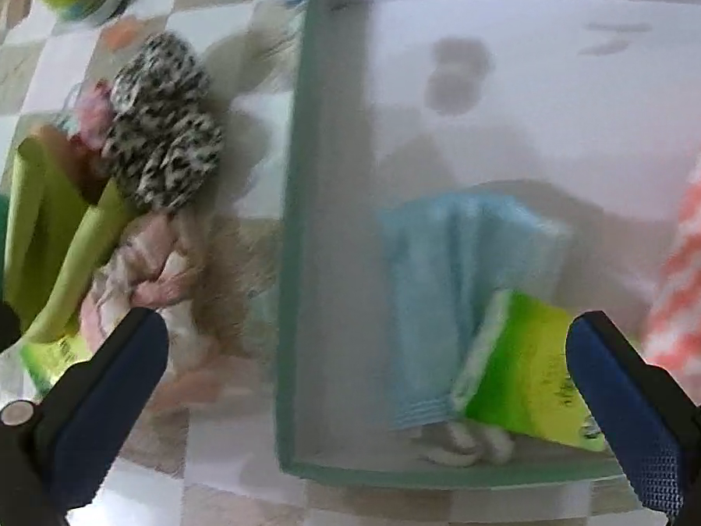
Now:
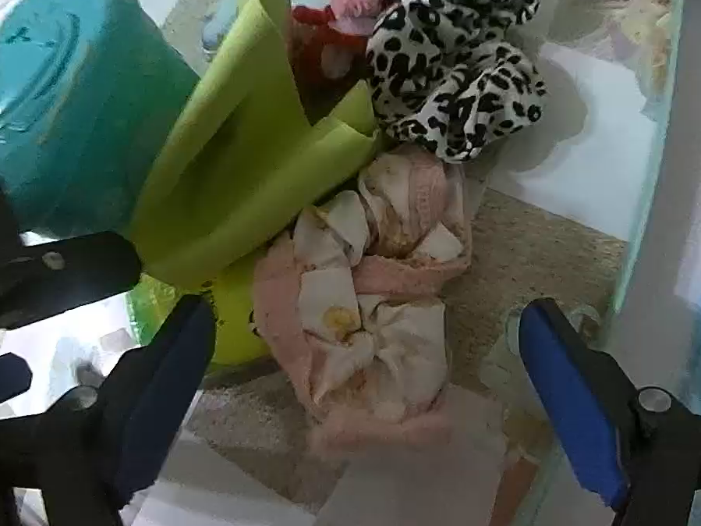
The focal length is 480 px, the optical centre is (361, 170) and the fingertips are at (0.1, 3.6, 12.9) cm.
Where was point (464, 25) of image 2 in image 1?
[161, 114]
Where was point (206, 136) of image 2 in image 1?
[25, 244]
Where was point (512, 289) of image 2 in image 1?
[244, 279]
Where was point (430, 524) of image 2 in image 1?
[252, 462]
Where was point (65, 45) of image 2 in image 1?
out of view
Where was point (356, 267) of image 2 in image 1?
[130, 293]
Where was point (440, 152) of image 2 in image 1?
[158, 206]
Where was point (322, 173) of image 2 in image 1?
[91, 244]
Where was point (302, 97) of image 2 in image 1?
[85, 197]
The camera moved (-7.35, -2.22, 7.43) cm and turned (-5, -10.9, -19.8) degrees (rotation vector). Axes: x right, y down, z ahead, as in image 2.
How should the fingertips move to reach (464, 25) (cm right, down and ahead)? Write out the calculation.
Same point in image 1: (161, 114)
Lens distortion: too large to triangulate
Depth ≈ 16.0 cm
Right of the camera ≈ 3.6 cm
Down from the camera ≈ -5.1 cm
Offset = (right, down, depth) - fingertips = (3.6, -5.1, 16.0) - (0.1, 3.6, 12.9) = (3.5, -8.7, 3.1) cm
Between the fingers? no
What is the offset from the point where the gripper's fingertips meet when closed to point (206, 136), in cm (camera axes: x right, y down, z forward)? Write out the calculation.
Same point in image 1: (25, 244)
Lens distortion: too large to triangulate
Depth ≈ 12.6 cm
Right of the camera = (x - centre x) * depth / focal length = (206 - 361) * 12.6 / 480 = -4.1 cm
Down from the camera = (y - centre y) * depth / focal length = (136 - 170) * 12.6 / 480 = -0.9 cm
Offset = (right, down, depth) - fingertips = (-4.1, -0.9, 12.6) - (0.1, 3.6, 12.9) = (-4.2, -4.5, -0.3) cm
Between the fingers? no
